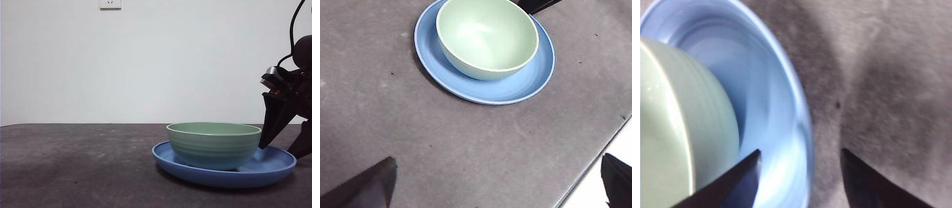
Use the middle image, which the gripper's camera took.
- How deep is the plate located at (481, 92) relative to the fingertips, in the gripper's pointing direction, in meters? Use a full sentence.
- Along the tool axis, the plate located at (481, 92) sits beyond the tool tip by 0.281 m.
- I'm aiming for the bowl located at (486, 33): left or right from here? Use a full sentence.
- To bring the tool in line with the bowl located at (486, 33), nudge it left.
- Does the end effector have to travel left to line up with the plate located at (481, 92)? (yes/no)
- Yes
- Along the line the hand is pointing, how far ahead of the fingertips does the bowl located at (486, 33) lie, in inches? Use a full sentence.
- Looking down the gripper's axis, the fingertips are behind the bowl located at (486, 33) by 14.5 in.
